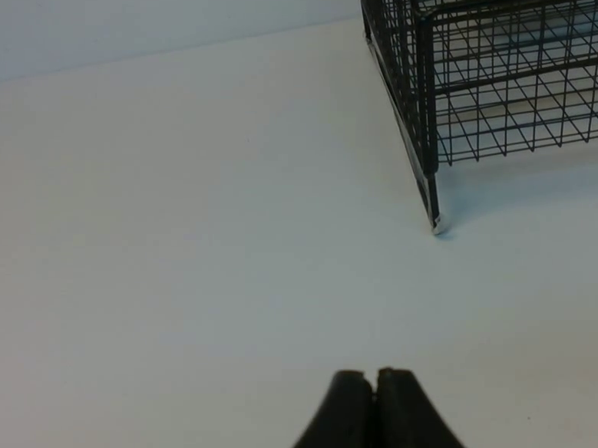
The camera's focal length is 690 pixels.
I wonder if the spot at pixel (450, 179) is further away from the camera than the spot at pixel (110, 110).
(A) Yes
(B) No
(B) No

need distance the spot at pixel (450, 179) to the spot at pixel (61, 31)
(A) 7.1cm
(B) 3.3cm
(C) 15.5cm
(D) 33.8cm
(D) 33.8cm

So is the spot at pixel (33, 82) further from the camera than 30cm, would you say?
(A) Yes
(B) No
(A) Yes

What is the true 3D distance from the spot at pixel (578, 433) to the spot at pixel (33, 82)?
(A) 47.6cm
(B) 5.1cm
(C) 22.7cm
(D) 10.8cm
(A) 47.6cm

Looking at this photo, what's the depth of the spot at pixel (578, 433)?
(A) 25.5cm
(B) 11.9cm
(A) 25.5cm

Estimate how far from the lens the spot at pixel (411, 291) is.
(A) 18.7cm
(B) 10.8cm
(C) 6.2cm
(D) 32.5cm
(D) 32.5cm

